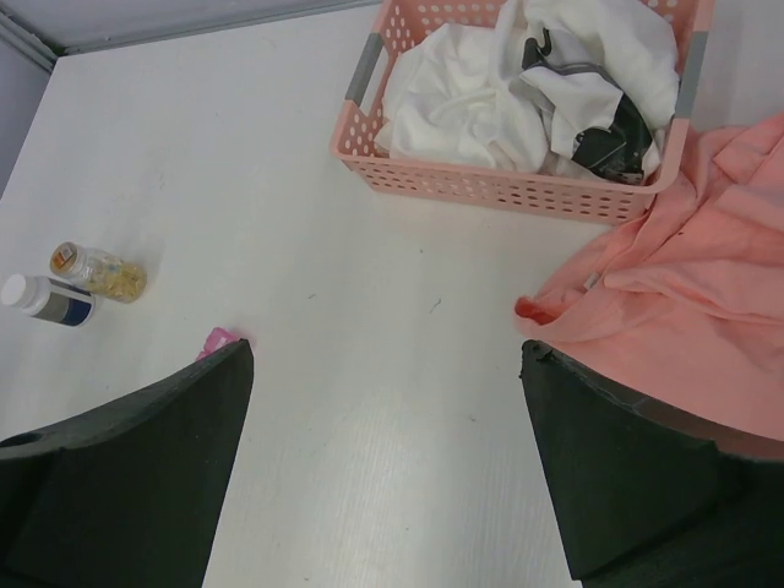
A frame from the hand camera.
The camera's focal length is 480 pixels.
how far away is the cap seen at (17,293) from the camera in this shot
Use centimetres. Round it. 54 centimetres
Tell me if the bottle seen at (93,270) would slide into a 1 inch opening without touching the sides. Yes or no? no
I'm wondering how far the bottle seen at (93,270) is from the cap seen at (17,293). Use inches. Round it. 4 inches
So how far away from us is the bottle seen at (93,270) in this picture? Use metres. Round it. 0.53 metres
